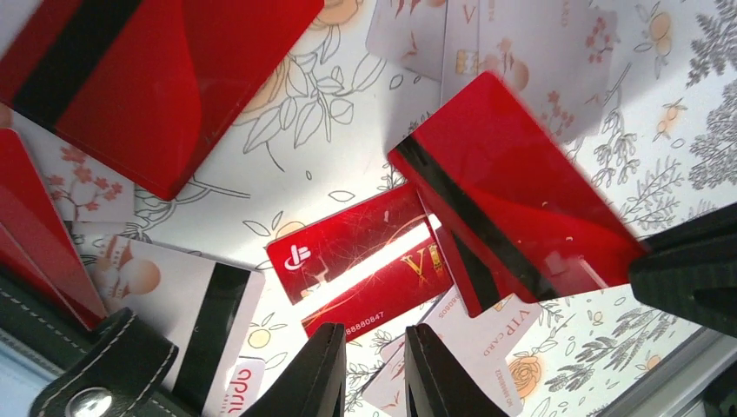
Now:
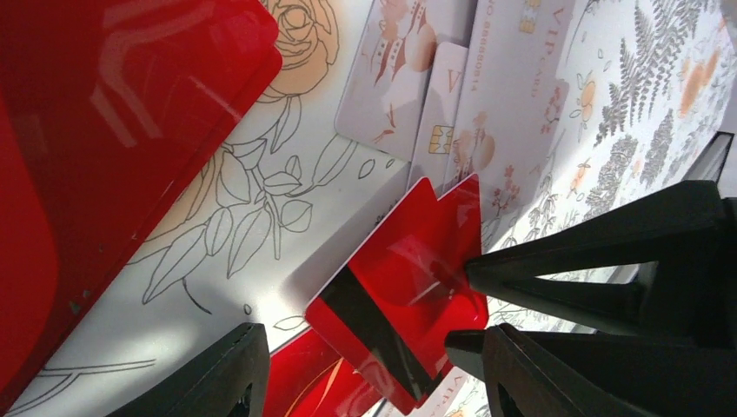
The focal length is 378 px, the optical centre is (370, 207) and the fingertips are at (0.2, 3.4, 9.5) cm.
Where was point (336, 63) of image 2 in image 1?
[364, 3]
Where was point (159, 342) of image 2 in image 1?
[253, 183]
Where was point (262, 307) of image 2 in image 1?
[319, 176]
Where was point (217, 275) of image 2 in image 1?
[288, 145]
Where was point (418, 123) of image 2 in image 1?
[442, 48]
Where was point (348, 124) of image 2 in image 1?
[377, 45]
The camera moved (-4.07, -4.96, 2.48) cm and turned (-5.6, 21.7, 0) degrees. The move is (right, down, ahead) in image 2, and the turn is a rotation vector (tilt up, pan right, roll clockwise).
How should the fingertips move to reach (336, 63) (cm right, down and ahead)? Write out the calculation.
In image 1: (364, 3)
Lens distortion: small
Corrected for the turn = (364, 3) rotated by (5.6, -21.7, 0) degrees = (207, -69)
Shift in y = -69 − 63 = -132 px
Pixels from centre = -69 − 207 = -276 px
Depth = (focal length × move down − pixels from centre × move ahead) ÷ shift = (378 × (-4.96) − (-276) × 2.48) ÷ (-132) = (-1874.88 − (-684.48)) ÷ (-132) = -1190.4 ÷ (-132) = 9.0 cm
Right of the camera = (x − centre x) × depth ÷ focal length = (336 − 370) × 9.0 ÷ 378 = -0.8 cm
Down from the camera = (y − centre y) × depth ÷ focal length = (63 − 207) × 9.0 ÷ 378 = -3.4 cm
Offset = (right, down, depth) − fingertips = (-0.8, -3.4, 9.0) − (0.2, 3.4, 9.5) = (-1.0, -6.8, -0.5) cm
If I closed now, would that point be between the fingertips? no
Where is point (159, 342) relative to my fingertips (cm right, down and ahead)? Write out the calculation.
In image 1: (253, 183)
Lens distortion: small
Corrected for the turn = (253, 183) rotated by (5.6, -21.7, 0) degrees = (62, 135)
Shift in y = 135 − 342 = -207 px
Pixels from centre = 135 − 207 = -72 px
Depth = (focal length × move down − pixels from centre × move ahead) ÷ shift = (378 × (-4.96) − (-72) × 2.48) ÷ (-207) = (-1874.88 − (-178.56)) ÷ (-207) = -1696.32 ÷ (-207) = 8.2 cm
Right of the camera = (x − centre x) × depth ÷ focal length = (159 − 370) × 8.2 ÷ 378 = -4.6 cm
Down from the camera = (y − centre y) × depth ÷ focal length = (342 − 207) × 8.2 ÷ 378 = 2.9 cm
Offset = (right, down, depth) − fingertips = (-4.6, 2.9, 8.2) − (0.2, 3.4, 9.5) = (-4.8, -0.5, -1.3) cm
If I closed now, would that point be between the fingertips? maybe
